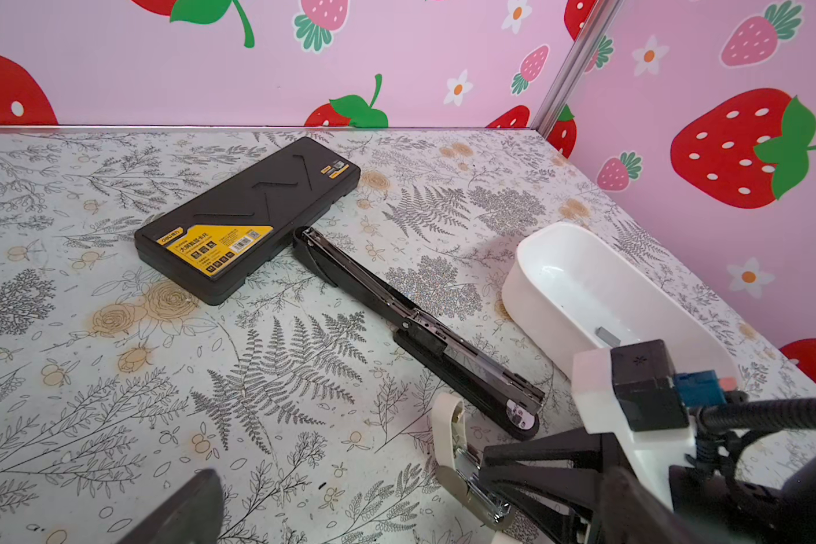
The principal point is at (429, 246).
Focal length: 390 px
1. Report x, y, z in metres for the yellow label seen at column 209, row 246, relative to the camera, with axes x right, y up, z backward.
[-0.183, 0.017, -0.345]
